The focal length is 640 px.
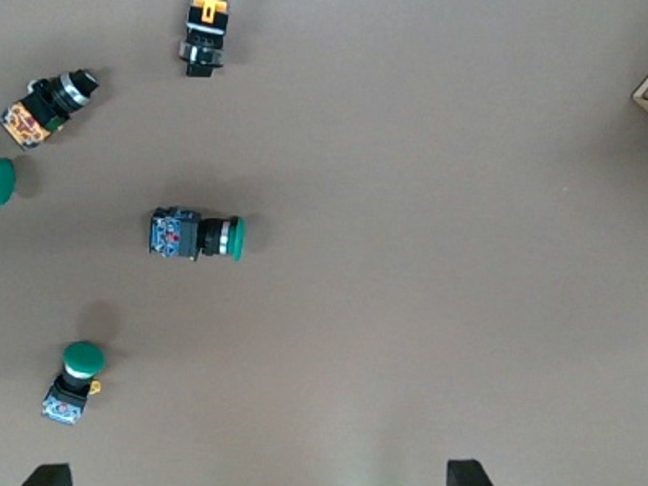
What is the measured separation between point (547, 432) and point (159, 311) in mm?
426

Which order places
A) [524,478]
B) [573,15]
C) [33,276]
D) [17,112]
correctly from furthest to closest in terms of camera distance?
[524,478], [33,276], [573,15], [17,112]

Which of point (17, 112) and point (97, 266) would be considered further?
point (97, 266)

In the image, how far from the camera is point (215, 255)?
57.0 centimetres

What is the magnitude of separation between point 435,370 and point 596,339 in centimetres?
16.3

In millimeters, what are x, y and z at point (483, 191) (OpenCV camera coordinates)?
(140, -46, 567)

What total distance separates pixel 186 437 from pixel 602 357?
0.433 m

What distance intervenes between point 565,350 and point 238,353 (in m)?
0.326

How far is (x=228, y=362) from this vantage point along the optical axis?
2.022 feet

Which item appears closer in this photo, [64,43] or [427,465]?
[64,43]

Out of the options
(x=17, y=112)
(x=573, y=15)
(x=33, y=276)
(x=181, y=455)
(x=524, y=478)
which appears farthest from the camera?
(x=524, y=478)

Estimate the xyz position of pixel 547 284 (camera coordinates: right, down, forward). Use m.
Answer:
(0.212, 0.040, 0.611)

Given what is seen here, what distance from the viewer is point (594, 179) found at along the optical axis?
0.571 meters

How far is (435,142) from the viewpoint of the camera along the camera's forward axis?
1.787ft

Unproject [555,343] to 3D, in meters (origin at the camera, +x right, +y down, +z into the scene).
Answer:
(0.230, 0.101, 0.639)

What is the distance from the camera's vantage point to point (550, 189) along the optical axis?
1.876 feet

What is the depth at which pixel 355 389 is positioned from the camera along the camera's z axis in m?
0.642

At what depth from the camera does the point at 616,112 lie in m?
0.548

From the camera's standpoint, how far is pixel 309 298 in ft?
1.952

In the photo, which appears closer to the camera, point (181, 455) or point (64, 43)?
point (64, 43)

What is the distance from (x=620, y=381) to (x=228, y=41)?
516 millimetres

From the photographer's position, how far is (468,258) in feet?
1.944

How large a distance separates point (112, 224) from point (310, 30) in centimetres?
23.6
